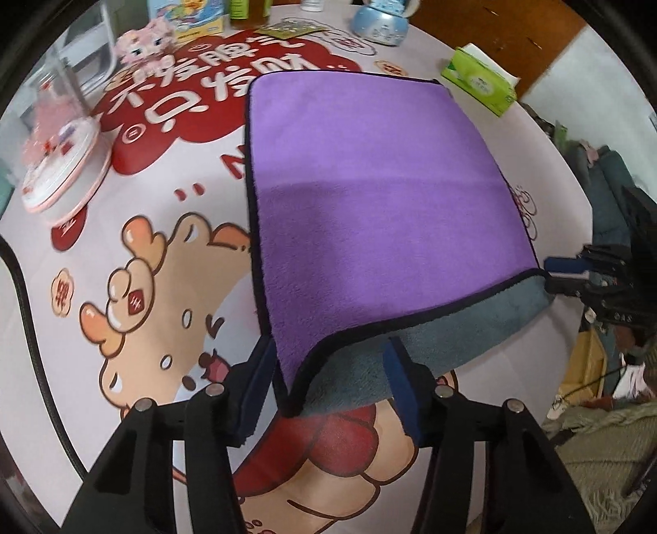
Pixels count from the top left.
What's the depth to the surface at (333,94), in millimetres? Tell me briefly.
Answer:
Maybe 216 mm.
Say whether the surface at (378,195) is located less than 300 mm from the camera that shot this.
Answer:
Yes.
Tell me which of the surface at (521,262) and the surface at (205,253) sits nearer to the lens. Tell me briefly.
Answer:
The surface at (205,253), it seems.
